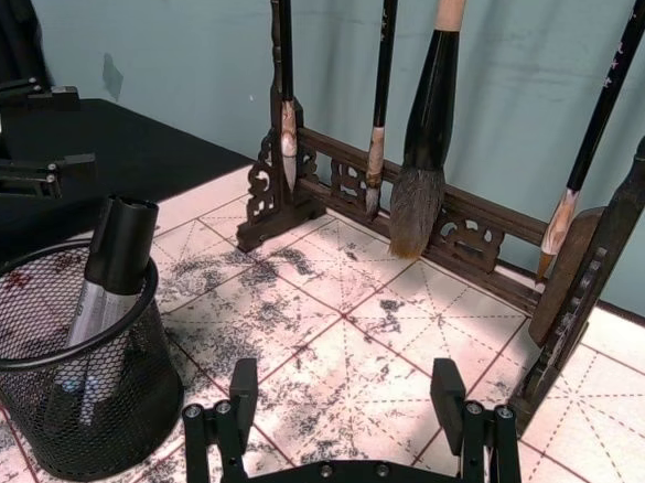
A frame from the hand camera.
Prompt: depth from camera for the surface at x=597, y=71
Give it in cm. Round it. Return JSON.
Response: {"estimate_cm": 29}

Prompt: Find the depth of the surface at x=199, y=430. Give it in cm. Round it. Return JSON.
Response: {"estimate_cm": 13}

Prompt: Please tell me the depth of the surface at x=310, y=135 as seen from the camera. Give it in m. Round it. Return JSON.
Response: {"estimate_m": 0.34}

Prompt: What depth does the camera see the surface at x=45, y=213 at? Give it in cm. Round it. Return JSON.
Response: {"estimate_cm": 44}

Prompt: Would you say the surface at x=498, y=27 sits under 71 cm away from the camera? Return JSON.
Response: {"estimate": true}

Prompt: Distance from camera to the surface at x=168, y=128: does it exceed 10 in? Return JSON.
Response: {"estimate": true}

